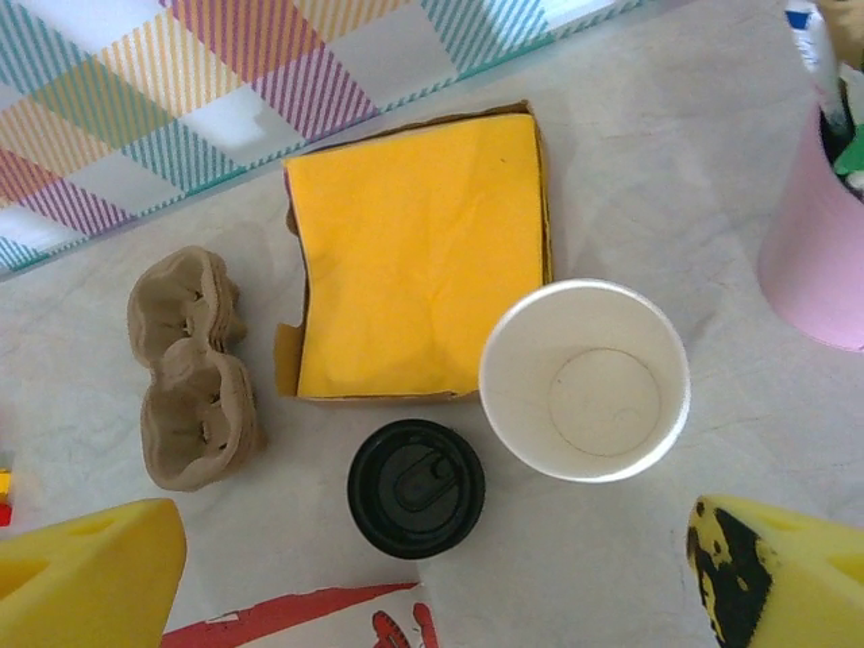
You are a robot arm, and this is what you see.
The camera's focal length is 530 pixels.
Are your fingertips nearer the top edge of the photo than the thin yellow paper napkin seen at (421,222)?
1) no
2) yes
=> 1)
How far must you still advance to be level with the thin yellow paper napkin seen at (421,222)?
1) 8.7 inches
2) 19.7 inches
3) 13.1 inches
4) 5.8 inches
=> 3)
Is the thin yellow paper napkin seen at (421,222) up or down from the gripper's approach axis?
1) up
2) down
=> 2)
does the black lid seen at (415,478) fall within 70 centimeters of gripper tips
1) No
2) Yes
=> 2)
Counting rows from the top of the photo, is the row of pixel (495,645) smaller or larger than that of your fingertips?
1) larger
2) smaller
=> 1)
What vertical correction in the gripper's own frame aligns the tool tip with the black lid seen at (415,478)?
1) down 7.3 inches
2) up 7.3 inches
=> 1)
